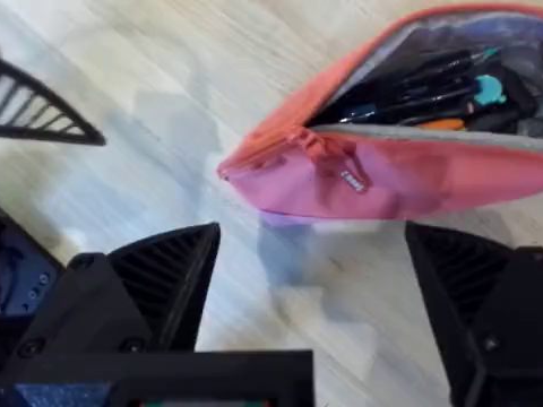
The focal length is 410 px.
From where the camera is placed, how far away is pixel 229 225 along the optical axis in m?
0.34

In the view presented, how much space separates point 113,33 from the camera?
35.5 centimetres

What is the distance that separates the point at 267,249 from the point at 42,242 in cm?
21.3

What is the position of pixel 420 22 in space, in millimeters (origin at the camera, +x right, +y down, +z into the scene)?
(75, -92, 201)

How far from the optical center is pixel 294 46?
12.41 inches

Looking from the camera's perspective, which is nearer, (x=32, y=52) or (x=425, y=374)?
(x=425, y=374)

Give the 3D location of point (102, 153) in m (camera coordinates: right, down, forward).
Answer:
(-0.145, -0.044, 0.370)

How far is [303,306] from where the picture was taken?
0.34 m

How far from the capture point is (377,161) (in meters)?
0.23

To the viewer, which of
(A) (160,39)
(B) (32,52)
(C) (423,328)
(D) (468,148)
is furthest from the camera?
(B) (32,52)

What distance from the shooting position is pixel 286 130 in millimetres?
230

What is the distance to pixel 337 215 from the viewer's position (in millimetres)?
277

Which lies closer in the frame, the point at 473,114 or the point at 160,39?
the point at 473,114

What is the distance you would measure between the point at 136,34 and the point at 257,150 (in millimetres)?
186

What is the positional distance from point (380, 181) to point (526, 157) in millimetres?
79

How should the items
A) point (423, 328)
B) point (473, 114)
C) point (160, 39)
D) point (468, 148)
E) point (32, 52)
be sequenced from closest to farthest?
point (468, 148)
point (473, 114)
point (423, 328)
point (160, 39)
point (32, 52)

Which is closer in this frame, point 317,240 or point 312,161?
point 312,161

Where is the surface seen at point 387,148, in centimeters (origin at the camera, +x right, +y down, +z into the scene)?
(6.5, -3.1, 22.8)

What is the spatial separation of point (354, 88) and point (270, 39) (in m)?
0.09

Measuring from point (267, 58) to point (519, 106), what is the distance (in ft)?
0.60

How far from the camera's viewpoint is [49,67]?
0.38 m

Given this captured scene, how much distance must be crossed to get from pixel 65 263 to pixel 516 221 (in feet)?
1.25

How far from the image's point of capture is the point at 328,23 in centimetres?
30.7
